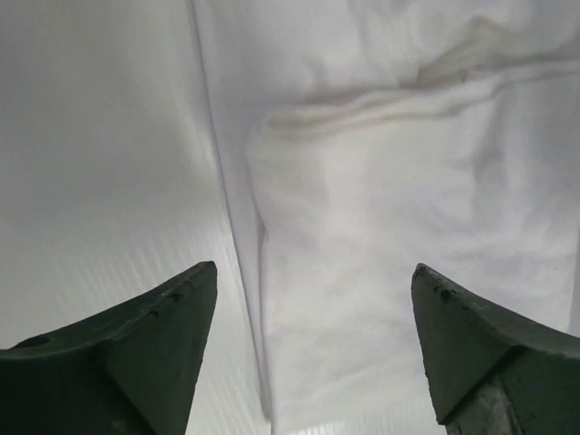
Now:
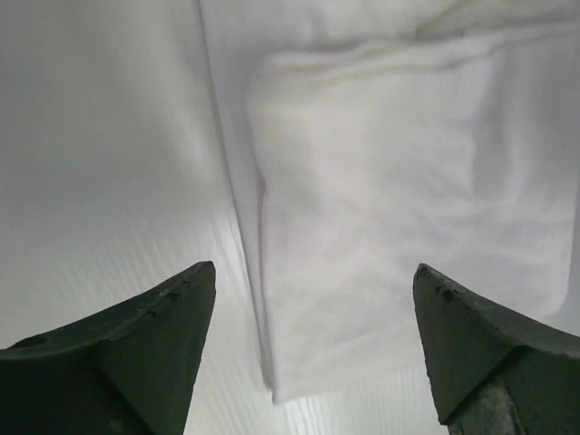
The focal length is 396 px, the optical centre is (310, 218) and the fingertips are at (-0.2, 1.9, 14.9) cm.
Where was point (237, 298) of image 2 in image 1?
[237, 331]
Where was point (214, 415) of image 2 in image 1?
out of view
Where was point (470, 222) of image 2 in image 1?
[471, 257]
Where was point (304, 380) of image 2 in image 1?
[302, 413]
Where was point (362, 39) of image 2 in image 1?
[363, 89]
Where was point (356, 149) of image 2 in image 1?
[355, 192]
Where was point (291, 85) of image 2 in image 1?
[290, 137]
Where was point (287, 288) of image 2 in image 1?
[286, 327]
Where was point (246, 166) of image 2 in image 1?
[246, 208]
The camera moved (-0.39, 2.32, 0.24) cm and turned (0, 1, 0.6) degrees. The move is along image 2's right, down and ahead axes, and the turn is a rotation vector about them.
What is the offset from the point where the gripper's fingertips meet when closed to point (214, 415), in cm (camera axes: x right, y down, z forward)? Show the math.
Same point in image 1: out of view, so can't triangulate
Depth ~ 23.9 cm
Right of the camera = (x - centre x) * depth / focal length = (214 - 310) * 23.9 / 396 = -5.8 cm
Down from the camera = (y - centre y) * depth / focal length = (415 - 218) * 23.9 / 396 = 11.9 cm
Offset = (right, down, depth) - fingertips = (-5.8, 11.9, 23.9) - (-0.2, 1.9, 14.9) = (-5.6, 10.0, 9.0) cm
Between the fingers? no
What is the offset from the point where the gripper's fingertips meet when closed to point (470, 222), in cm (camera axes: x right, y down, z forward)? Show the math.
Same point in image 1: (471, 257)
Lens distortion: small
With the camera's turn undone = (471, 257) rotated by (0, -1, -0.6) degrees = (463, 255)
Parallax in y = 255 - 222 = 33 px
Pixels from centre = 255 - 218 = 37 px
Depth = (focal length * move down - pixels from centre * move ahead) / parallax = (396 * 2.32 - 37 * 0.24) / 33 = (918.72 - 8.88) / 33 = 909.84 / 33 = 27.6 cm
Right of the camera = (x - centre x) * depth / focal length = (470 - 310) * 27.6 / 396 = 11.2 cm
Down from the camera = (y - centre y) * depth / focal length = (222 - 218) * 27.6 / 396 = 0.3 cm
Offset = (right, down, depth) - fingertips = (11.2, 0.3, 27.6) - (-0.2, 1.9, 14.9) = (11.4, -1.6, 12.7) cm
Between the fingers? no
